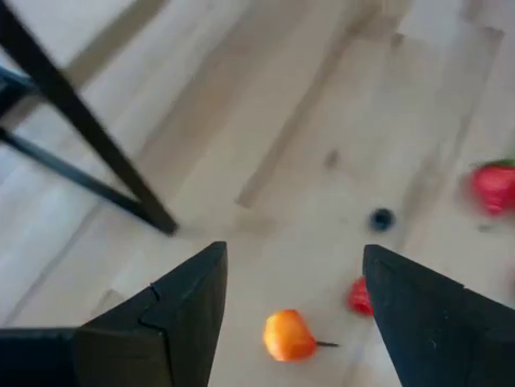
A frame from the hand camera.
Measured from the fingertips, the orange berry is 0.109 meters away.
